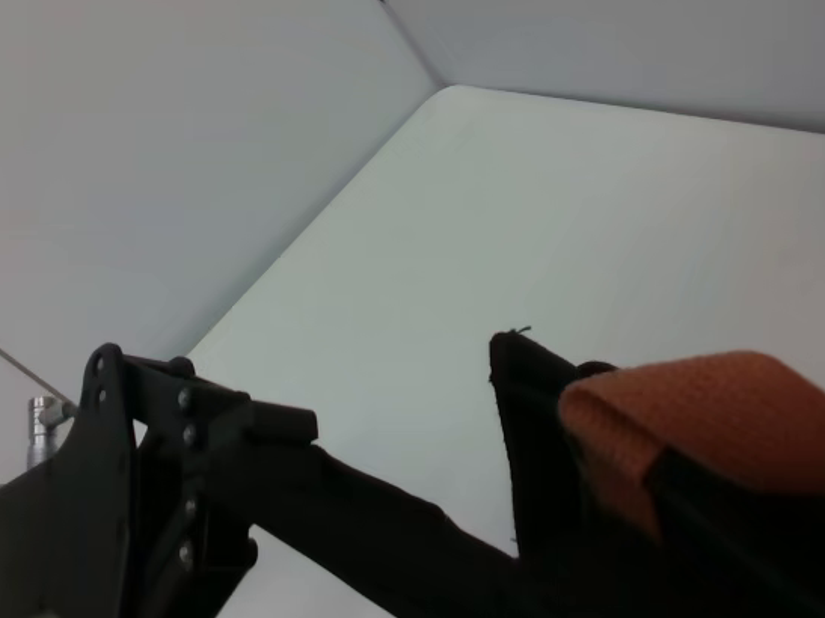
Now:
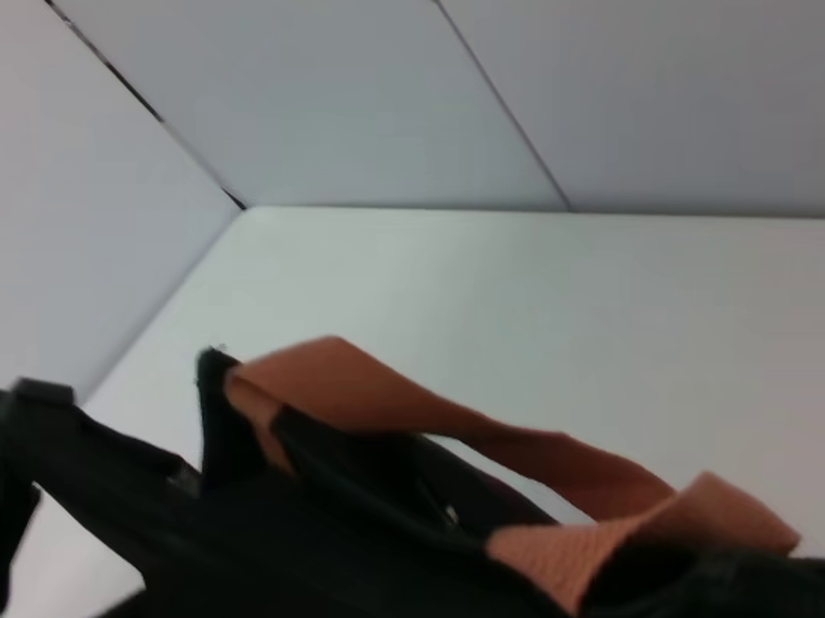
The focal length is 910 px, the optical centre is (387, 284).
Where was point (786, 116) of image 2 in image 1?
out of view
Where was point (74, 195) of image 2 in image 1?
[260, 55]
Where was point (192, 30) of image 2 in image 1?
out of view
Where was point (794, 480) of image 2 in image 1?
out of view
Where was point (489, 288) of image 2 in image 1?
[772, 230]
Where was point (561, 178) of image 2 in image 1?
out of view
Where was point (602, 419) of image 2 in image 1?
out of view
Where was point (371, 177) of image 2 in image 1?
[616, 67]
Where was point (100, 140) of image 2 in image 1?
out of view
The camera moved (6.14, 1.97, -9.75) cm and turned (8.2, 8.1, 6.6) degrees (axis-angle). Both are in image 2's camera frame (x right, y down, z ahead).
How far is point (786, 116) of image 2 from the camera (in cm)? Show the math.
Match in image 1: out of view, so can't triangulate
Estimated depth ~ 42.6 cm
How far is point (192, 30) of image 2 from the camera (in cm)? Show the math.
Match in image 1: out of view, so can't triangulate
Estimated depth ~ 67.7 cm
